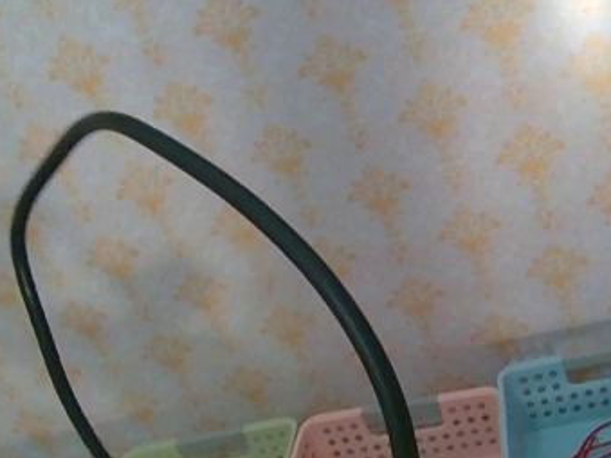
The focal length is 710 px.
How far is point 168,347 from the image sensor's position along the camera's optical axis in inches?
31.34

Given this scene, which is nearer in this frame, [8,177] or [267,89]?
[267,89]

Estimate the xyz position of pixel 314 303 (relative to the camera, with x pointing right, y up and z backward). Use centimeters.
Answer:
(1.1, -7.7, -73.1)

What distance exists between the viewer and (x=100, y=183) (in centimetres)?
71.1

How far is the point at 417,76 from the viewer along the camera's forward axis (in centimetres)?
59.5

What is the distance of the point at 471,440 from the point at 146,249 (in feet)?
1.236

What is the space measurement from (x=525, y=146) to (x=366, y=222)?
0.543ft

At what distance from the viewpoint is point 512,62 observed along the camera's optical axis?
571mm

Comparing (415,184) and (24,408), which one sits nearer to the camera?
(415,184)

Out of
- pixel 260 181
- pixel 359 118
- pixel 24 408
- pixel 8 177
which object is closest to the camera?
pixel 359 118

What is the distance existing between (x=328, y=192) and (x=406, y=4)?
0.186m

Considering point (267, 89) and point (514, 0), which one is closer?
point (514, 0)

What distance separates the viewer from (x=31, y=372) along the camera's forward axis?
0.852 meters

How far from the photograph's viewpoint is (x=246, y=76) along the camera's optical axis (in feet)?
2.059

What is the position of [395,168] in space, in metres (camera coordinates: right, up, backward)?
(0.083, 0.055, -0.640)

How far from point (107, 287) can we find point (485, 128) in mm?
424

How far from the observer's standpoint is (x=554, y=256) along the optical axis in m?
0.650

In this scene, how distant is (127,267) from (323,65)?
0.302 m

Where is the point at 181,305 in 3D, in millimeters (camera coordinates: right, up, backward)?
(-127, -81, -765)

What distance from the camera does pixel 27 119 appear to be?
0.692 meters

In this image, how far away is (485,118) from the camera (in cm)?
59.9

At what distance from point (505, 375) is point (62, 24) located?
0.507 m

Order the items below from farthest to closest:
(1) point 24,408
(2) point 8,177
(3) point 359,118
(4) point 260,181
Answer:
(1) point 24,408 → (2) point 8,177 → (4) point 260,181 → (3) point 359,118
